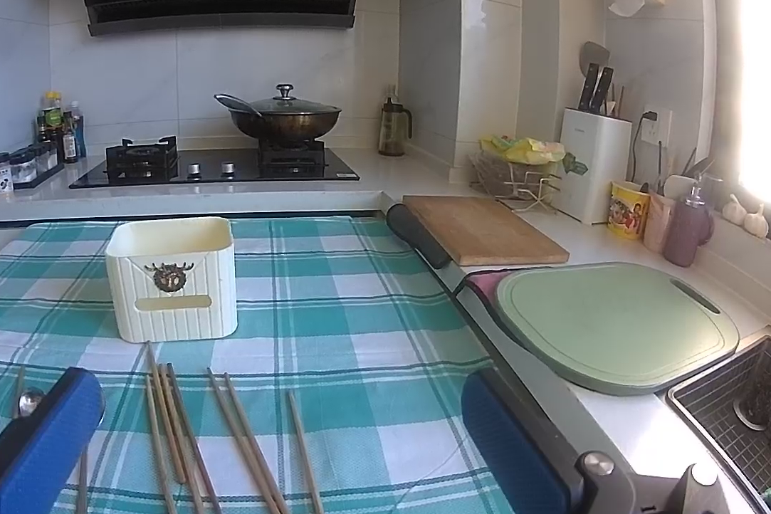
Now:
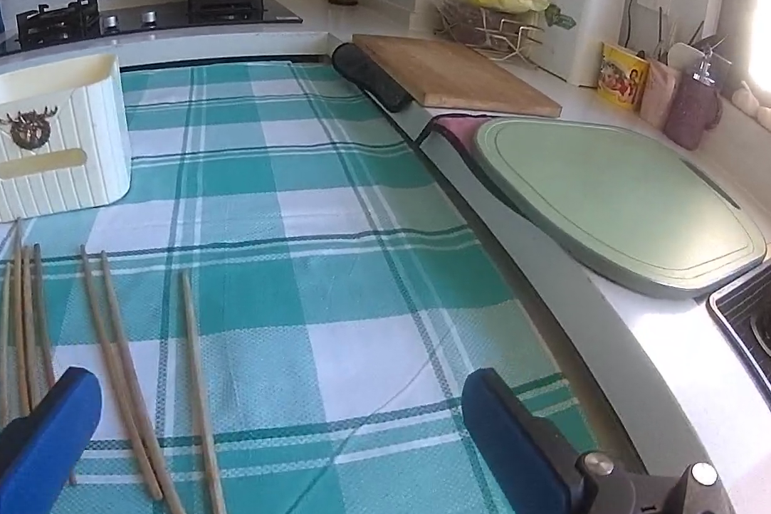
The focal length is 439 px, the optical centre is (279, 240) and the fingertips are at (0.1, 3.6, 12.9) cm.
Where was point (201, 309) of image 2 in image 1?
[304, 416]
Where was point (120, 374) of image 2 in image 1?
[252, 455]
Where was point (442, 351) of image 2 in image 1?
[467, 442]
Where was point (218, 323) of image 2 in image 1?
[317, 425]
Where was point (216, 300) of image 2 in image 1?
[314, 410]
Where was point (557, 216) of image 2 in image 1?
[549, 348]
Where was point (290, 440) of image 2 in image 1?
[368, 495]
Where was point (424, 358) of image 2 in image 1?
[455, 446]
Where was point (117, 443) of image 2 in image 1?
[253, 497]
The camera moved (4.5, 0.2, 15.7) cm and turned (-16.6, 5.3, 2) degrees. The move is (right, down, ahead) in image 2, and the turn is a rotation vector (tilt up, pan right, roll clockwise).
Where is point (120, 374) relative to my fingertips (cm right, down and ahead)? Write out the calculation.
Match in image 1: (252, 455)
Lens distortion: too large to triangulate
Depth by eye ≈ 26.4 cm
Right of the camera ≈ -10.4 cm
Down from the camera ≈ 8.7 cm
Offset = (right, down, depth) − fingertips = (-10.4, 8.7, 26.4) − (0.1, 3.6, 12.9) = (-10.5, 5.1, 13.5) cm
Is that point where the fingertips would close? no
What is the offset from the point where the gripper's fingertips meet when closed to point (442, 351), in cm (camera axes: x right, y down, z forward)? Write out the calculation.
Match in image 1: (467, 442)
Lens distortion: too large to triangulate
Depth by eye ≈ 28.2 cm
Right of the camera ≈ 11.3 cm
Down from the camera ≈ 7.7 cm
Offset = (right, down, depth) − fingertips = (11.3, 7.7, 28.2) − (0.1, 3.6, 12.9) = (11.2, 4.1, 15.3) cm
Is that point where the fingertips would close? no
